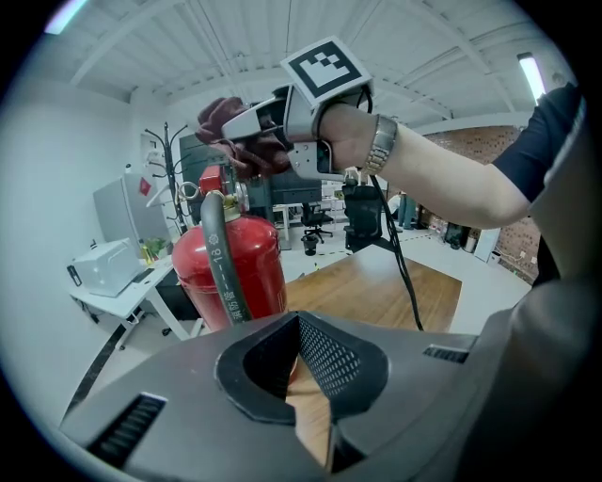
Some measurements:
What's the distance to pixel column 303, row 299 from the camera position?
Answer:
Around 53.1 cm.
Where along the depth axis is the extinguisher seen at column 253, row 273, counting from the camera?
Answer:
Around 12.6 cm.
How far back from the lens is pixel column 180, row 311?
Answer:
Around 107.7 cm.
What's the straight distance from pixel column 180, row 311 over to the extinguisher seen at column 253, row 273?
Answer:
Around 162.7 cm.
With pixel column 328, row 166 as zero, what's the depth of pixel column 415, row 329?
Answer:
Around 18.0 cm.
